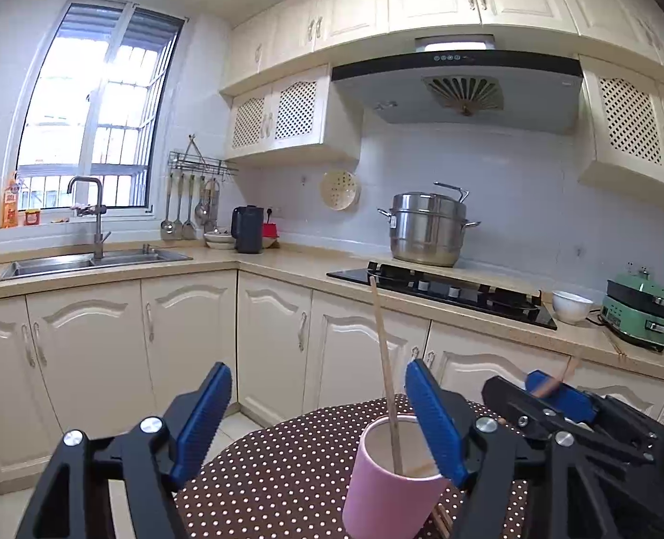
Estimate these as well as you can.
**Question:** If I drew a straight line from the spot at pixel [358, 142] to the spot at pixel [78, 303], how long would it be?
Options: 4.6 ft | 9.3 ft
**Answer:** 4.6 ft

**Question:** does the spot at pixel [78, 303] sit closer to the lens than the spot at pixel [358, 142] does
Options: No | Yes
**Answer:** Yes

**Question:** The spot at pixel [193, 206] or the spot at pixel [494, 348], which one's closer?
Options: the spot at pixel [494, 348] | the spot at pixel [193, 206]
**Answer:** the spot at pixel [494, 348]

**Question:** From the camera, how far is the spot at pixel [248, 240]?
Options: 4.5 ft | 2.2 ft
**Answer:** 4.5 ft

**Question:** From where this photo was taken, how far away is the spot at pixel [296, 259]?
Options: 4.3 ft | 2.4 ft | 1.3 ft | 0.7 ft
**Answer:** 4.3 ft

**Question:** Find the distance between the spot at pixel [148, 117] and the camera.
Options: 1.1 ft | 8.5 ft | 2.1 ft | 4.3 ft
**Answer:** 4.3 ft

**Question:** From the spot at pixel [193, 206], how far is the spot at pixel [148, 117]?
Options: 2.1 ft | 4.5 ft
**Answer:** 2.1 ft

